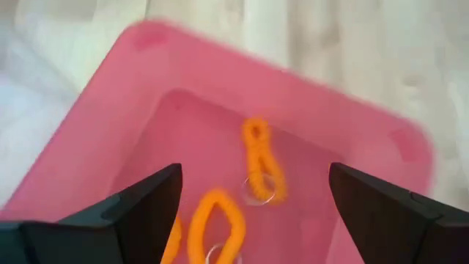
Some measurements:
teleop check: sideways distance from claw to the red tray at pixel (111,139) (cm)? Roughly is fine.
left by 11cm
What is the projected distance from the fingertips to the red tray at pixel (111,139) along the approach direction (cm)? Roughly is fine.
8cm
